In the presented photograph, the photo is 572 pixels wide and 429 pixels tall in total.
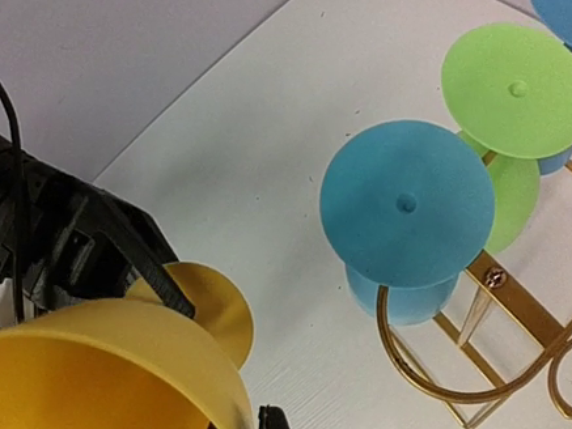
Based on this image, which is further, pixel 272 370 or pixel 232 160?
pixel 232 160

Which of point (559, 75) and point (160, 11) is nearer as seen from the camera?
point (559, 75)

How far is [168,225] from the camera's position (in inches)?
26.36

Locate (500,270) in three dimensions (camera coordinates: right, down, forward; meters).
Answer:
(0.087, 0.023, 0.168)

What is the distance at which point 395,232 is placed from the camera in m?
0.181

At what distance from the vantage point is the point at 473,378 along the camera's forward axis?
44.0cm

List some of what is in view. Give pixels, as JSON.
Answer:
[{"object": "gold wine glass rack", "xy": [517, 300]}]

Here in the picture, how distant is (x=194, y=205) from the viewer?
26.19 inches

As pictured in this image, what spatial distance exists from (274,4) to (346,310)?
57.1 centimetres

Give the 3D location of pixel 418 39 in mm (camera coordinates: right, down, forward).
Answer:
(208, -268, 642)

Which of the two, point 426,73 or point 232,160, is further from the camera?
point 232,160

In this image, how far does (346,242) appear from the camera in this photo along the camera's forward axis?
0.611ft

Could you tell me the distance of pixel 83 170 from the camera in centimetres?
74.0

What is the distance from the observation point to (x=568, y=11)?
18.9cm

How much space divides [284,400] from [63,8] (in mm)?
608

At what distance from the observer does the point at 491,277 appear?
6.64 inches

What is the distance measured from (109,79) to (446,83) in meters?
0.613
